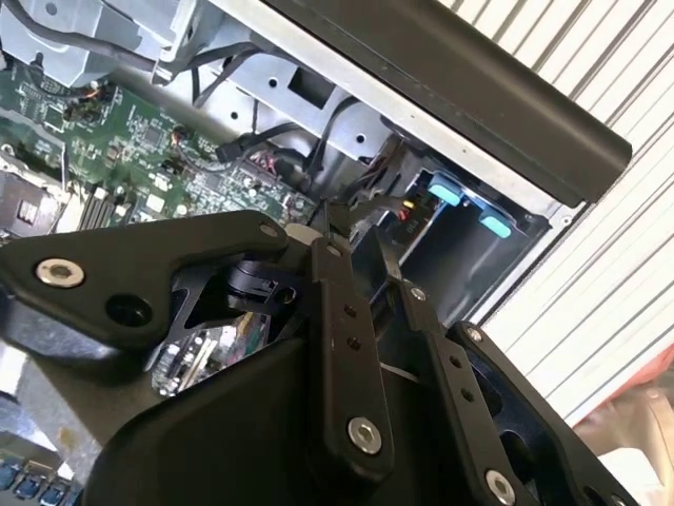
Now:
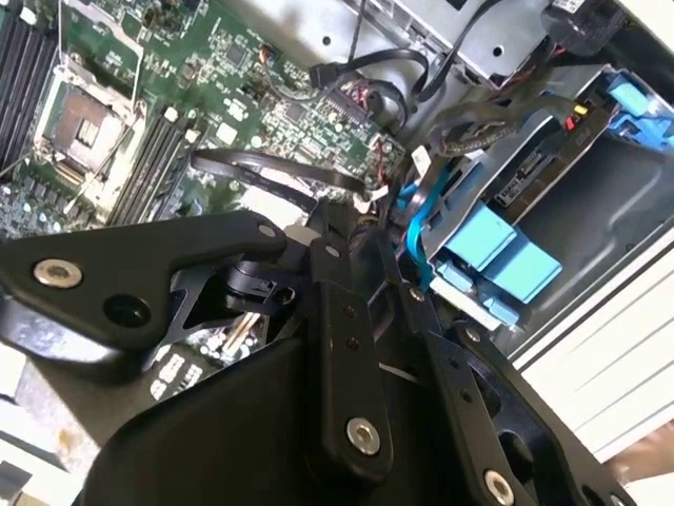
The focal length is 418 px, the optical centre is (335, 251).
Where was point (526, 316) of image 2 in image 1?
hidden
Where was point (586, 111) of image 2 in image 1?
[412, 205]
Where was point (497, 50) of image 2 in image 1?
[360, 137]
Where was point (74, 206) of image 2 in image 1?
hidden
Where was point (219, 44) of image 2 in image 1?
[137, 128]
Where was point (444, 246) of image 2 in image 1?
hidden
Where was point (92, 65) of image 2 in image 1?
[23, 154]
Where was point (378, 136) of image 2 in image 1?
[289, 196]
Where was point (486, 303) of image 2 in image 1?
hidden
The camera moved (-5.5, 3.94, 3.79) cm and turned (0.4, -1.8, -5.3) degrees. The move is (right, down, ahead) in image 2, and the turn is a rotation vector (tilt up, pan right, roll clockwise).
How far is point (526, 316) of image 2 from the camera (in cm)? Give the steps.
Same point in image 1: hidden, so can't triangulate
Estimated depth ≈ 22.3 cm
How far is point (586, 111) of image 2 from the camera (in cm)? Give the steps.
Same point in image 1: (412, 205)
Lens distortion: small
Corrected for the turn = (412, 205) rotated by (-0.4, 1.8, 5.3) degrees = (429, 216)
Disparity in x = 429 - 586 = -157 px
Pixels from centre = 429 - 335 = 94 px
Depth = (focal length × move right - pixels from centre × move ahead) / disparity = (418 × (-5.5) - 94 × 3.79) / (-157) = (-2299 - 356.26) / (-157) = -2655.26 / (-157) = 16.9 cm
